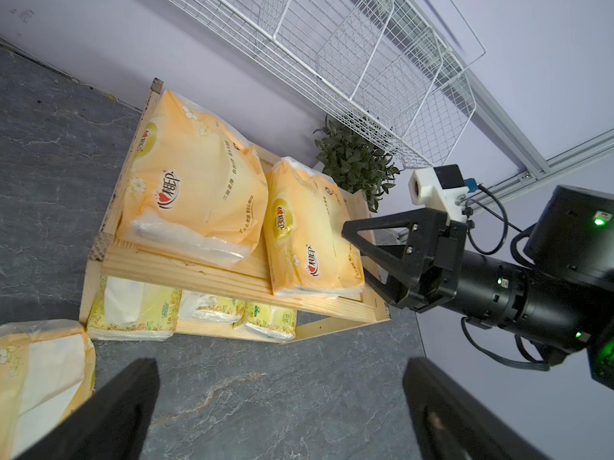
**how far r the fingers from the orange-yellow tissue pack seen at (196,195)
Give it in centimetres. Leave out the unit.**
13.6

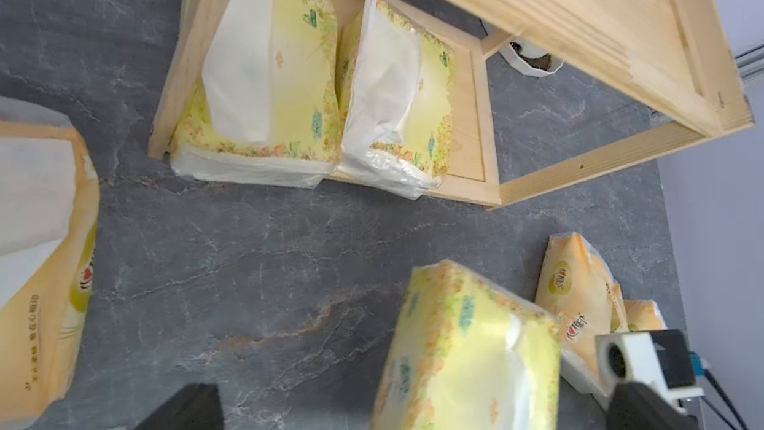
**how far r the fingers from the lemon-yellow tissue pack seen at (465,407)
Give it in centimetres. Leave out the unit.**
12.7

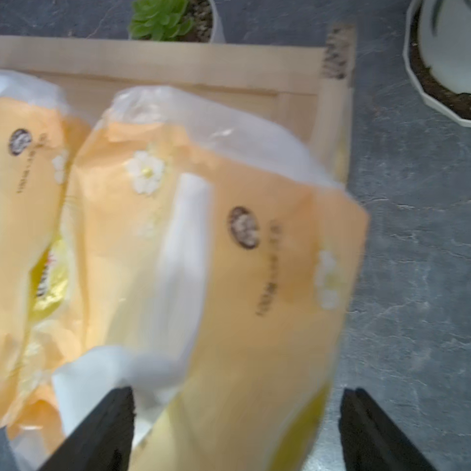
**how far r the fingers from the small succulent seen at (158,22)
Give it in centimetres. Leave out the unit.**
29.5

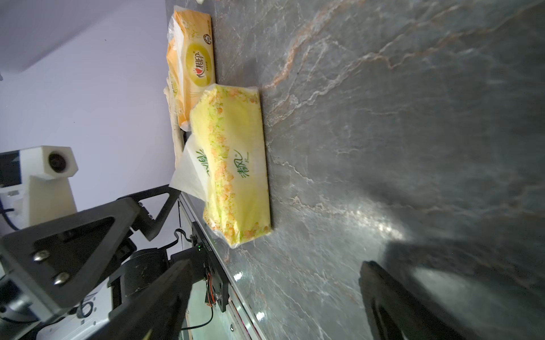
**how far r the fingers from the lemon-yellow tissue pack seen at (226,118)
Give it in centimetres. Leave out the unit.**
11.1

